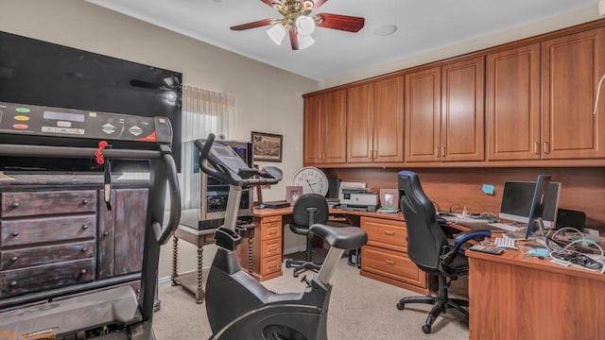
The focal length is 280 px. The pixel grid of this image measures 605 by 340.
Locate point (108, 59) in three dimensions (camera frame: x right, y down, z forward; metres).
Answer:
(-1.83, -1.04, 2.67)

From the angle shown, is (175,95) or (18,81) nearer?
(18,81)

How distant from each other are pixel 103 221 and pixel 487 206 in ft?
12.5

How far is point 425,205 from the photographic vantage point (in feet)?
7.52

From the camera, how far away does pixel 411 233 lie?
2.50 meters

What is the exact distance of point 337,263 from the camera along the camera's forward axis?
1.30m

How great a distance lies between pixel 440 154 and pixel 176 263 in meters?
3.22

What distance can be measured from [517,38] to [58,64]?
4510mm

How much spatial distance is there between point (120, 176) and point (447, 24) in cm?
365

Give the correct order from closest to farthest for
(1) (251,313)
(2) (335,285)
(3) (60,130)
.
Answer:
(1) (251,313), (3) (60,130), (2) (335,285)

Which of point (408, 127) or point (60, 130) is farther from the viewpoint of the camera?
point (408, 127)

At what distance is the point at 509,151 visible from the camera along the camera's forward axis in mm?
2816

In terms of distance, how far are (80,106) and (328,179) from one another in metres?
3.25

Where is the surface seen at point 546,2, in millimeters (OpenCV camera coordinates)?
(2273, -1560, 2625)

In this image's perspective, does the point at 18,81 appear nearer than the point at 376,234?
Yes

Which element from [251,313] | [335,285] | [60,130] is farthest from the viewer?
[335,285]

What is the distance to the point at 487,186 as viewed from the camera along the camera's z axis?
3.22m

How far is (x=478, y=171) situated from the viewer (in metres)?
3.32

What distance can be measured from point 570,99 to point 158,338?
3937 millimetres

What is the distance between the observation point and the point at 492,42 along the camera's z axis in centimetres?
324

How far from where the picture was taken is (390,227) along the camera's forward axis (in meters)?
3.21

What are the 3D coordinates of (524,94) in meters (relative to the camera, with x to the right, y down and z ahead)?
(2.14, -0.73, 2.73)

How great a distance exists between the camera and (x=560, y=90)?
254cm
